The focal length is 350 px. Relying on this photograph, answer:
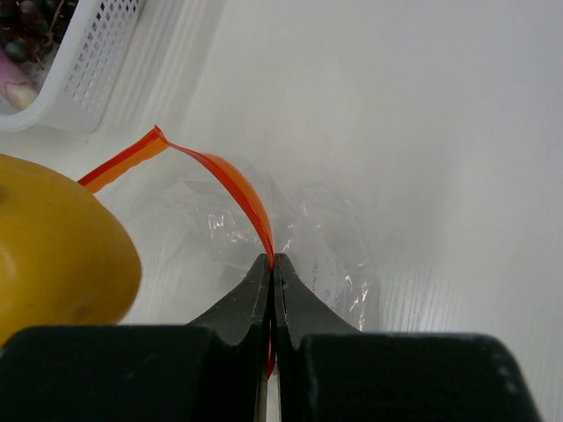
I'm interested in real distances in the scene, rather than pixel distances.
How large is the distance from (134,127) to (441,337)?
391mm

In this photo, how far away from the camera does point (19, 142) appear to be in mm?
380

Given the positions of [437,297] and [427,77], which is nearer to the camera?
[437,297]

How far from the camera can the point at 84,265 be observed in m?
0.097

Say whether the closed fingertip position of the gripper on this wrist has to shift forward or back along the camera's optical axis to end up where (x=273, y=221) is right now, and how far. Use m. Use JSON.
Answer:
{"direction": "forward", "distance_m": 0.182}

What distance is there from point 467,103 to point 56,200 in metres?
0.351

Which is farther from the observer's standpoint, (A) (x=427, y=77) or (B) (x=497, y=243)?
(A) (x=427, y=77)

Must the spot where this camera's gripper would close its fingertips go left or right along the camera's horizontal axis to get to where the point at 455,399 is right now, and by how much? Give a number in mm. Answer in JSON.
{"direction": "right", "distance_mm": 19}

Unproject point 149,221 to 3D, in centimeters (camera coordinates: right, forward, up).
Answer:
(-13.3, 34.7, -0.7)

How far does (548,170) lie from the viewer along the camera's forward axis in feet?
1.013

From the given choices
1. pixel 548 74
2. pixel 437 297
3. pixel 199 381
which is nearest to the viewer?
pixel 199 381

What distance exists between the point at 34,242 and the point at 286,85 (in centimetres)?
30.9

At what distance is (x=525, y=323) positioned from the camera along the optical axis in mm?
289

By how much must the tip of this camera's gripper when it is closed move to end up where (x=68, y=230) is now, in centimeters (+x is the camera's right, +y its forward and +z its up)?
(-5.6, -5.3, 1.5)

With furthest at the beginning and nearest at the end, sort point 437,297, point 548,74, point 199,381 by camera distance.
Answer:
point 548,74, point 437,297, point 199,381

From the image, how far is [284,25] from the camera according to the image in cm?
36.8

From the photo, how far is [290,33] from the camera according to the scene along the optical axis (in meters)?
0.365

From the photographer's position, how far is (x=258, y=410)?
0.067 m

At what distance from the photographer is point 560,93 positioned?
320mm

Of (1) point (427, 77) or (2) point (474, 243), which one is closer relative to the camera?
(2) point (474, 243)

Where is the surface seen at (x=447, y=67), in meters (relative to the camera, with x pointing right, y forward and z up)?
(0.164, 0.338, 0.145)

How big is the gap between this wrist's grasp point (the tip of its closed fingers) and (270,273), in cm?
3.0

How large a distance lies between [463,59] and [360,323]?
275 mm

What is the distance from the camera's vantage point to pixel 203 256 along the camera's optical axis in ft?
1.092

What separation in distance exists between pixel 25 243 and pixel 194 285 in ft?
0.821

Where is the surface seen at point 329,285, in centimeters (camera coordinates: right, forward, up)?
(4.4, 31.4, -6.5)

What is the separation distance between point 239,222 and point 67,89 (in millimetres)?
188
